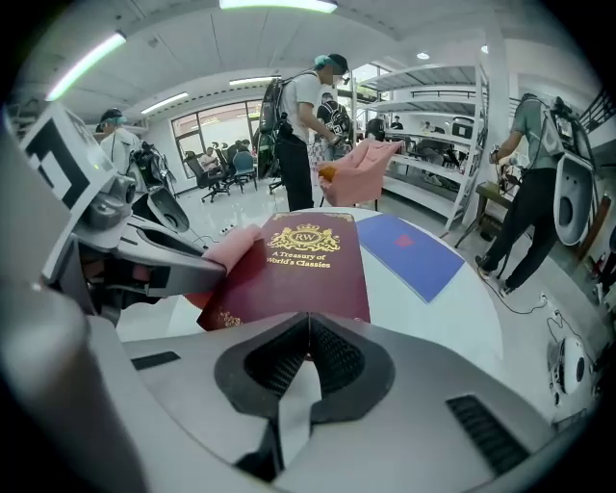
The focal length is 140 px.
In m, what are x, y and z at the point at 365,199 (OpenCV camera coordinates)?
(0.524, -0.407, 1.315)

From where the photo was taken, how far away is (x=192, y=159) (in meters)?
2.544

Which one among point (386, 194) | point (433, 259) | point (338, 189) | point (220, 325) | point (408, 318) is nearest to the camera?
point (220, 325)

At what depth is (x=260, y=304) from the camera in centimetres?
12.6

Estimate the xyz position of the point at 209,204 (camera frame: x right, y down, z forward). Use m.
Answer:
(-2.166, -0.812, 2.720)

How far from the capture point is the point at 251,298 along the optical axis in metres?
0.132

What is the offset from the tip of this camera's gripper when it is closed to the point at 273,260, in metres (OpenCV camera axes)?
(-0.038, -0.031, 0.068)

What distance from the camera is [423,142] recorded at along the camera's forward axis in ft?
6.170

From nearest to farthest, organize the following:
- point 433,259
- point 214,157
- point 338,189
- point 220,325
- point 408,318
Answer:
point 220,325, point 408,318, point 433,259, point 338,189, point 214,157

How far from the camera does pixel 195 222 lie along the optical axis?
2136mm

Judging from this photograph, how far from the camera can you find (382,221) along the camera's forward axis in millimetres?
315

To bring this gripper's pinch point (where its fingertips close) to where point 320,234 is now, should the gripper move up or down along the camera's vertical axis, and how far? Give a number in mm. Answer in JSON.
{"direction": "up", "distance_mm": 65}

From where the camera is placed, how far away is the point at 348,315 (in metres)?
0.116

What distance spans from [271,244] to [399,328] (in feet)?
0.636

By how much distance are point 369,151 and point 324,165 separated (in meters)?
0.513

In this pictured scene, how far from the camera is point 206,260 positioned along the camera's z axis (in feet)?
0.412

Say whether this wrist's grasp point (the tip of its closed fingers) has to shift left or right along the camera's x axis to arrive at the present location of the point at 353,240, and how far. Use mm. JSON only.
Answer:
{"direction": "right", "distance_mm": 67}

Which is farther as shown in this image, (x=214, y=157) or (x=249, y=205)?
(x=214, y=157)

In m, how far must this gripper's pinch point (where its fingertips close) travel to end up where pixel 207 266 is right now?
0.095

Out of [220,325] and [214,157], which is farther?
[214,157]

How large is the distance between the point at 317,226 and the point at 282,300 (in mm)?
134

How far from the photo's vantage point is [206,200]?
116.75 inches

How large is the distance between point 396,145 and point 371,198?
0.533m

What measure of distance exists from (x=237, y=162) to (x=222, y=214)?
137.3 centimetres

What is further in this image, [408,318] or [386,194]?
[386,194]

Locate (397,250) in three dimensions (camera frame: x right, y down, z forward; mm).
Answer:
(153, 15, 235)

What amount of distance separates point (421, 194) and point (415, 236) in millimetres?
2119
